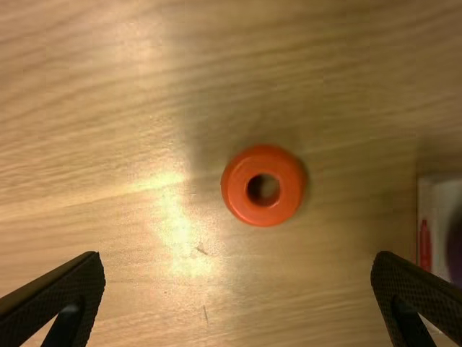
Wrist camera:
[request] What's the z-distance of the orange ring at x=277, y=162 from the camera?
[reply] Around 0.138 m
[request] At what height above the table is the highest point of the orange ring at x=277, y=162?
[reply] Around 0.019 m
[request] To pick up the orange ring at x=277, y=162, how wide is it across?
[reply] Around 0.042 m
